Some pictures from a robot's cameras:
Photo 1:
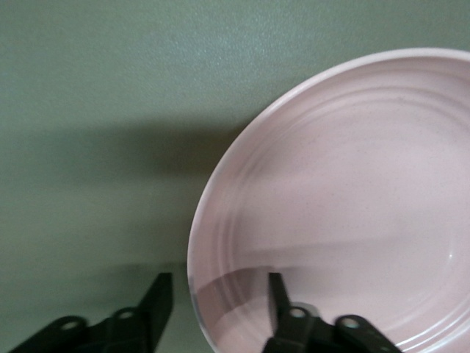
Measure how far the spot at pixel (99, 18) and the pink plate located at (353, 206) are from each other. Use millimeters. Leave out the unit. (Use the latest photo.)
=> 152
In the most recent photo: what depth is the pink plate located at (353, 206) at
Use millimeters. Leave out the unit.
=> 153
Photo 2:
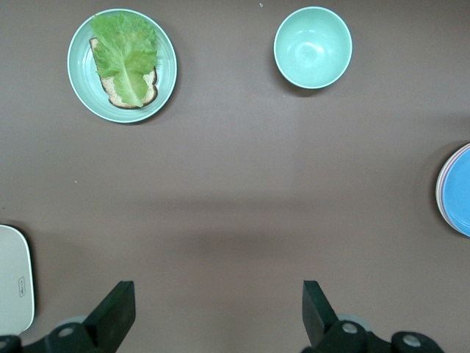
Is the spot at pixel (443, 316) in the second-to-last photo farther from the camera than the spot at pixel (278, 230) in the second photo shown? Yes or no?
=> No.
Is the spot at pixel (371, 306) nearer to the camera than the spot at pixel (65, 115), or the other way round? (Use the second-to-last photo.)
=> spot at pixel (65, 115)
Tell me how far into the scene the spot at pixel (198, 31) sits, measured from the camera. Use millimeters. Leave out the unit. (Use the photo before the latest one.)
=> 127
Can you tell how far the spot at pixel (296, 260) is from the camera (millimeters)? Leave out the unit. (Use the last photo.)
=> 588
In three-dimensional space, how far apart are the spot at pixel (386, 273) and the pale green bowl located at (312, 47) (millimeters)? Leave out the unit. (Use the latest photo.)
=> 479
